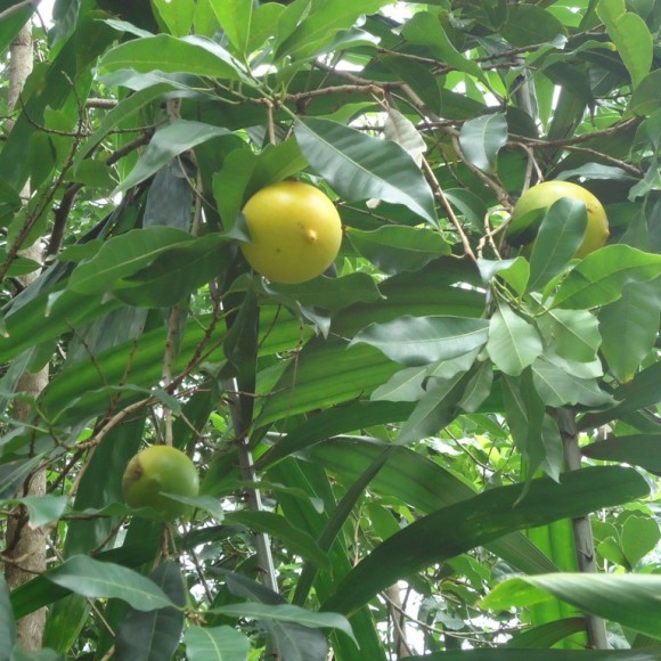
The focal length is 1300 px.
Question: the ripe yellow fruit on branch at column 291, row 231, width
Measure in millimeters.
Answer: About 81 mm

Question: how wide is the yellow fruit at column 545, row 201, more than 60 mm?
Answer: Yes

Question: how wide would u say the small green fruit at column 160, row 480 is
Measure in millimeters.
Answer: About 65 mm

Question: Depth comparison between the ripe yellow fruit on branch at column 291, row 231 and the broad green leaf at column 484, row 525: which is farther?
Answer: The broad green leaf

